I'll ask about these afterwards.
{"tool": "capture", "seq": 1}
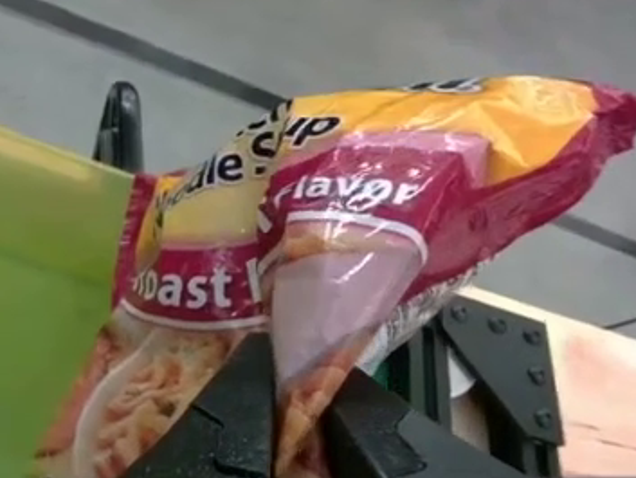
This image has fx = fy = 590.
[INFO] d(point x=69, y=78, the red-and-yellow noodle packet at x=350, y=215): 1.475 m
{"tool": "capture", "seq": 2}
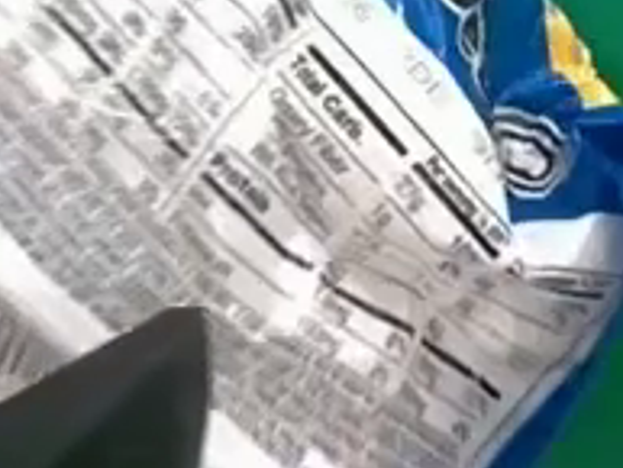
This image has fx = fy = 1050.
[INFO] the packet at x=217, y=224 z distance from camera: 0.130 m
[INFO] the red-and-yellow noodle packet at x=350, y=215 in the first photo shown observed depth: 0.100 m
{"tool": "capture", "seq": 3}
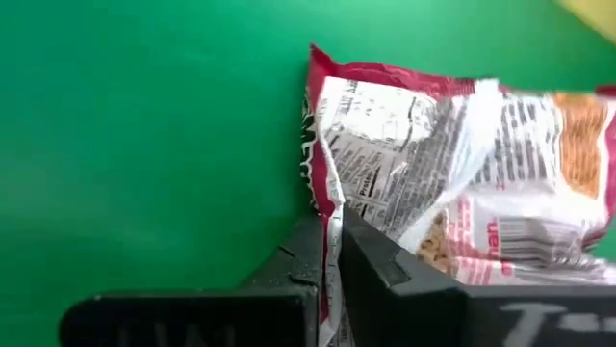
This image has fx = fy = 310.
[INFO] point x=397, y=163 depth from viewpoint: 0.115 m
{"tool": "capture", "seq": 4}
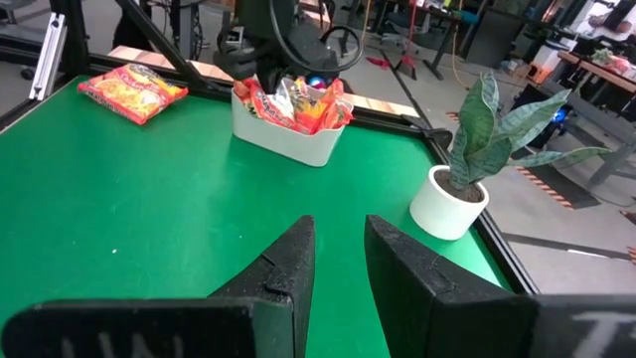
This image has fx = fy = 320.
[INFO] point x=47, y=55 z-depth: 0.525 m
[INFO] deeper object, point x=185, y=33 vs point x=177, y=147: Point x=185, y=33
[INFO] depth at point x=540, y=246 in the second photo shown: 0.121 m
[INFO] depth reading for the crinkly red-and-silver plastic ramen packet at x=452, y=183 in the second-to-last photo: 0.118 m
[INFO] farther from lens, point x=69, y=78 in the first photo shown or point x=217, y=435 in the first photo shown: Point x=69, y=78 in the first photo shown
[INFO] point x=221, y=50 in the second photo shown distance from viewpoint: 0.128 m
